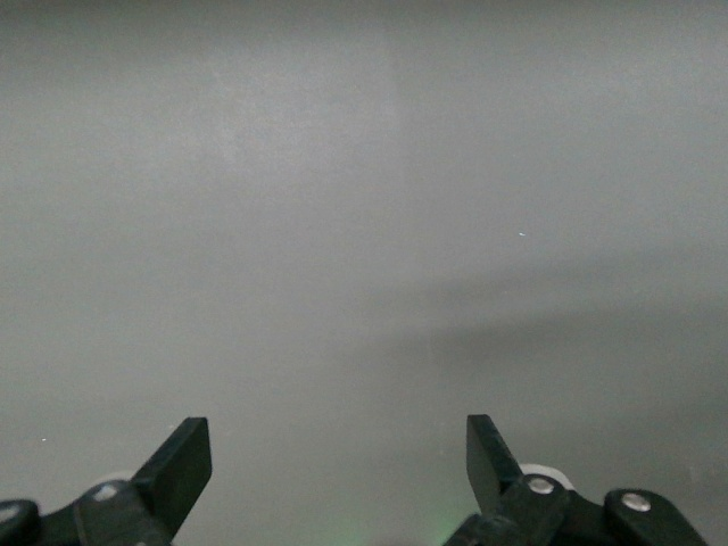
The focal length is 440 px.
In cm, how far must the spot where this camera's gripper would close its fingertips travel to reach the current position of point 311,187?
43.6

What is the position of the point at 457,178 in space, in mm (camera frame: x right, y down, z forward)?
(114, -126, 554)

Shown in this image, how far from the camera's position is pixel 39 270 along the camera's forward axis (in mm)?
580

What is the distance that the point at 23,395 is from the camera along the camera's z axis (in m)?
0.617

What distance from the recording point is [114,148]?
0.549 m

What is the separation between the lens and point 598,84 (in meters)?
0.531

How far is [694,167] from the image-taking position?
55.0 cm

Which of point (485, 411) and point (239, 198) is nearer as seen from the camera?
point (239, 198)

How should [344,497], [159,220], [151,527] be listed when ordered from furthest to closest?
[344,497] > [159,220] > [151,527]

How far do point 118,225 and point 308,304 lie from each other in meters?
0.266

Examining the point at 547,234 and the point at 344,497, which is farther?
the point at 344,497

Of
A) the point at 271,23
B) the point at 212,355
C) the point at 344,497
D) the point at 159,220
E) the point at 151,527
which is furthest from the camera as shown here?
the point at 344,497

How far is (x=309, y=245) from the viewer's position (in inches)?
22.54

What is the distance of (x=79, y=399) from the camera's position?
2.028 feet

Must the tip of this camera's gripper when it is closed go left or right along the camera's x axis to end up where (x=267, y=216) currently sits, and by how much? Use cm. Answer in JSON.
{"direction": "left", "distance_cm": 11.7}

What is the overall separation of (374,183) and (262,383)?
0.313 m

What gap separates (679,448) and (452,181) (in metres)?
0.508

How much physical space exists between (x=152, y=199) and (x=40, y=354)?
0.276 metres

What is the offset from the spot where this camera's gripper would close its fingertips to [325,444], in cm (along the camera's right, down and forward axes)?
(-4.9, 17.6, 46.6)

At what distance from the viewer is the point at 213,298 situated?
58.7 centimetres

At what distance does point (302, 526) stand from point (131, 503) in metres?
0.645

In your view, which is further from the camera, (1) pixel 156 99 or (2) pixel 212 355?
(2) pixel 212 355

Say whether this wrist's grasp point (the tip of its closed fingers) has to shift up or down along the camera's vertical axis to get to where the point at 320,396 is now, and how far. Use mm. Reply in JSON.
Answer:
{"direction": "down", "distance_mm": 103}

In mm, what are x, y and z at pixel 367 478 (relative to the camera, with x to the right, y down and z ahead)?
(1, 292, 641)

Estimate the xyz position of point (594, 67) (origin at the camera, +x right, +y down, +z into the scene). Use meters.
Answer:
(0.274, -0.254, 0.528)

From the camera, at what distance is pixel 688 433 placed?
2.048 ft

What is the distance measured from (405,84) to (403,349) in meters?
0.339
